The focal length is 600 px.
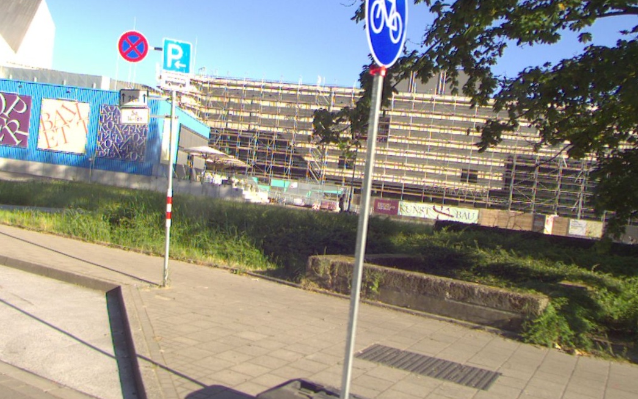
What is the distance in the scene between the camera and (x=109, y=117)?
50809 mm

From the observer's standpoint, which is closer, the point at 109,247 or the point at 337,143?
the point at 337,143

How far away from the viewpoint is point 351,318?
24.5 feet

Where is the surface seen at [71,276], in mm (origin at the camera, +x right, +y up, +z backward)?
(-3583, -1069, -8427)

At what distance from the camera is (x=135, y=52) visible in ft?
26.2

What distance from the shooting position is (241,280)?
930cm

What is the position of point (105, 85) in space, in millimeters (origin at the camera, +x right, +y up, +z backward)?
(-20712, 10640, -57073)

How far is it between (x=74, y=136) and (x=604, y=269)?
46850 mm

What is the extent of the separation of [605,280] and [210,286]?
6.90m

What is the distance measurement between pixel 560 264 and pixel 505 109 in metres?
3.03

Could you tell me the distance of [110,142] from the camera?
167 ft

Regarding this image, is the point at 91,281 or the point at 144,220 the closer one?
the point at 91,281

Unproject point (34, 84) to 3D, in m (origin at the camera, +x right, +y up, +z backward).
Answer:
(-24.84, 9.66, -50.89)

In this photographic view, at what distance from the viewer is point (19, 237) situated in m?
11.3

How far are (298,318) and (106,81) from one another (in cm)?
5523

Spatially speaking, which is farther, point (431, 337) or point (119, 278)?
point (119, 278)

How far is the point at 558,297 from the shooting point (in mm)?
7784

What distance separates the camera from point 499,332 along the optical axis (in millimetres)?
7488

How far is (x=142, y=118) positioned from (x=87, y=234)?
4.86 meters

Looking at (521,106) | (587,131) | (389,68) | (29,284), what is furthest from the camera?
(587,131)

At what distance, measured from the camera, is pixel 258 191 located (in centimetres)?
7275

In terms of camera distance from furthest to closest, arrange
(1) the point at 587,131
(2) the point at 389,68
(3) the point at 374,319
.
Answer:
1. (1) the point at 587,131
2. (3) the point at 374,319
3. (2) the point at 389,68

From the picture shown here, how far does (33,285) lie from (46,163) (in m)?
47.5
